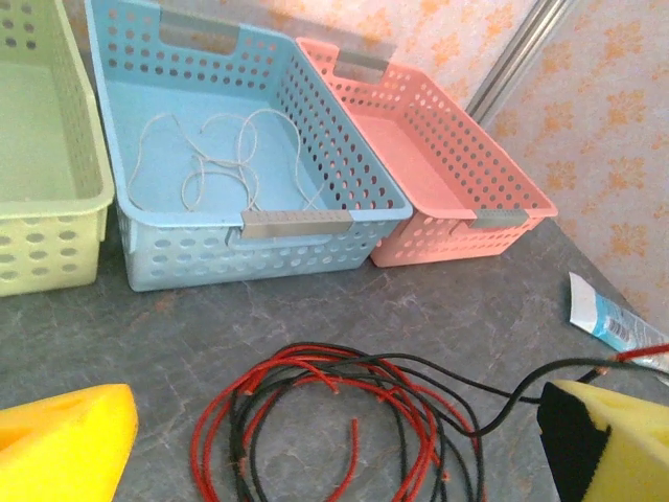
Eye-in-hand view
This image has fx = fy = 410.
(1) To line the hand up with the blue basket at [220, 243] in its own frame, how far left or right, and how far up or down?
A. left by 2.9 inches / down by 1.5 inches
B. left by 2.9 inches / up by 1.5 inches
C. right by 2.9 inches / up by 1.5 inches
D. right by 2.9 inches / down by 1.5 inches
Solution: A. left by 2.9 inches / down by 1.5 inches
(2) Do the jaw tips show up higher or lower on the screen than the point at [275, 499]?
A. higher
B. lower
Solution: A. higher
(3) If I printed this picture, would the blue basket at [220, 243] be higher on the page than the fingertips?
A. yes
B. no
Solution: A. yes
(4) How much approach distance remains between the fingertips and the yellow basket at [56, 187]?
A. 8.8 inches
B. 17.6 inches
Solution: A. 8.8 inches
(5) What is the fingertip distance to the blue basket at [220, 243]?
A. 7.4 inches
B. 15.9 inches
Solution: A. 7.4 inches
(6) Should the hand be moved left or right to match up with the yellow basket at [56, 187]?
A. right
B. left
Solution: B. left
